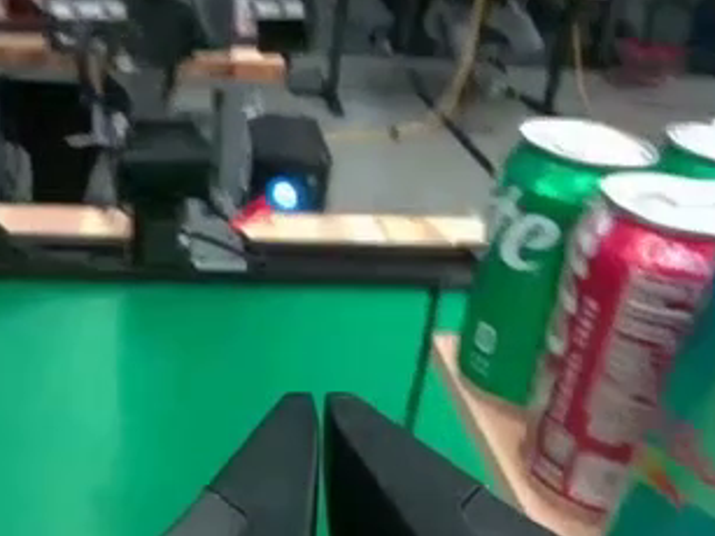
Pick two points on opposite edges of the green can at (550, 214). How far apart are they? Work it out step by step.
Real span ≈ 12.8 cm
Edge pixels: (464, 374), (599, 124)
Apparent span = √((599 − 464)² + (374 − 124)²) = 284 px
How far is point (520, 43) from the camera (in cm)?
442.2
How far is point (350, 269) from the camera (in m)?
0.757
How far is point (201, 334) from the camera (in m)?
0.656
